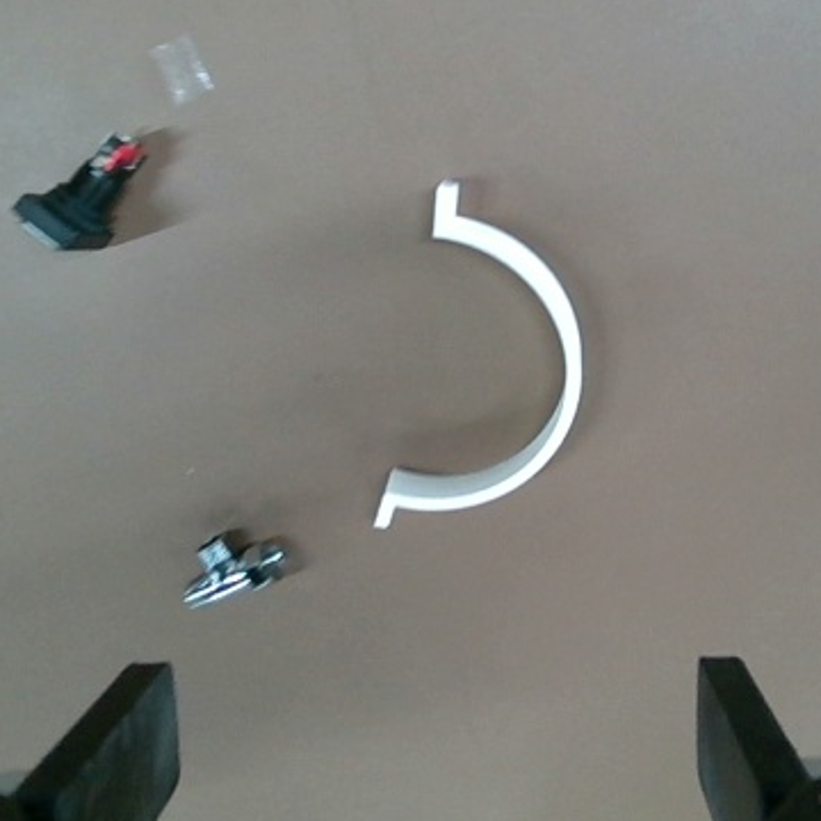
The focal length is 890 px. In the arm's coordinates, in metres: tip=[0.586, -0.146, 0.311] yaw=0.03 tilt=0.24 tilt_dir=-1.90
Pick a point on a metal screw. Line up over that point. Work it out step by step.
Metal screw: at (233, 571)
Where the gripper would land: (526, 285)
Error right in the image ≈ -0.174 m
Error up in the image ≈ -0.174 m
Image right, in the arm's axes = (cos(yaw), sin(yaw)) = (cos(0.03), sin(0.03)) = (1.000, 0.030)
Image up, in the arm's axes = (-sin(yaw), cos(yaw)) = (-0.030, 1.000)
Move = error right * image right + error up * image up = -0.174 * (1.000, 0.030) + (-0.174) * (-0.030, 1.000) = (-0.169, -0.179) m
Target = tip + move = (0.586, -0.146) + (-0.169, -0.179) = (0.417, -0.325) m
Distance to move = sqrt((-0.169)^2 + (-0.179)^2) = 0.246 m
Already lined up (within 0.02 m)? 0.246 >= 0.02, so no
